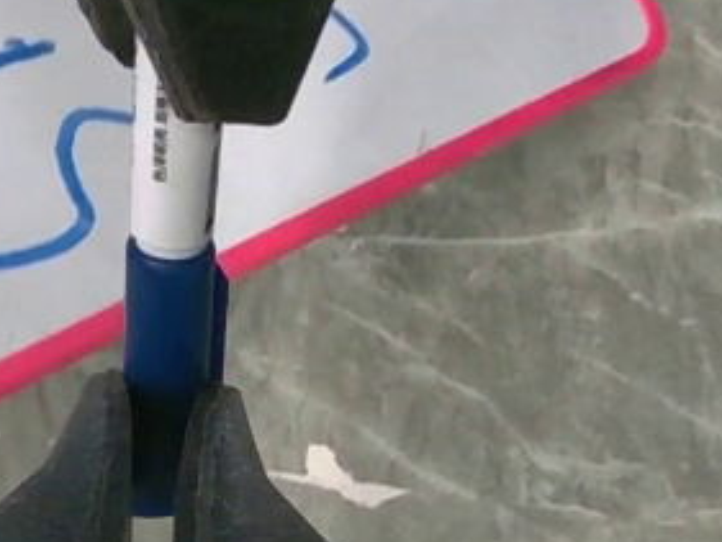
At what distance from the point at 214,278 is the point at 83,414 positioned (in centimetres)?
2.5

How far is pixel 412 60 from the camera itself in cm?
29.1

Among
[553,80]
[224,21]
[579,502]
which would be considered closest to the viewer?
[224,21]

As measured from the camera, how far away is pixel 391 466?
34.4 centimetres

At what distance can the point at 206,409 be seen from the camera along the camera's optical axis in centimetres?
12.8

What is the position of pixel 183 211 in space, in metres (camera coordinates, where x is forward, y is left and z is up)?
(0.130, 0.021, 0.007)

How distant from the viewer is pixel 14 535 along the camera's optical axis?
0.09 meters

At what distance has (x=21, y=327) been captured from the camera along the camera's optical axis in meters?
0.20

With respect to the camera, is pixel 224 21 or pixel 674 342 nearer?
pixel 224 21

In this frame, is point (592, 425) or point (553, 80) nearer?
point (553, 80)

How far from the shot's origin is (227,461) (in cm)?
11.1

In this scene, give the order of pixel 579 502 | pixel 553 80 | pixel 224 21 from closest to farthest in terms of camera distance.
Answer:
pixel 224 21
pixel 553 80
pixel 579 502

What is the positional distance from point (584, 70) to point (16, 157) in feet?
0.55

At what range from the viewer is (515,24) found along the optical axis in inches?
12.58

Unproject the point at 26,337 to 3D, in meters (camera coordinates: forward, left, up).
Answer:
(0.203, 0.063, -0.013)

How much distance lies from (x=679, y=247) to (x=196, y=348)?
0.817 feet

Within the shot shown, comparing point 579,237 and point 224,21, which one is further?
point 579,237

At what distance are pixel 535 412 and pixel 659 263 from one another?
0.199ft

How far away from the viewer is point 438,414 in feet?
1.14

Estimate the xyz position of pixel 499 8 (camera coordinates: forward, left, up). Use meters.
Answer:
(0.321, -0.038, 0.074)

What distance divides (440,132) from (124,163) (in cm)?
8.5

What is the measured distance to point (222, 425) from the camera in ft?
0.40
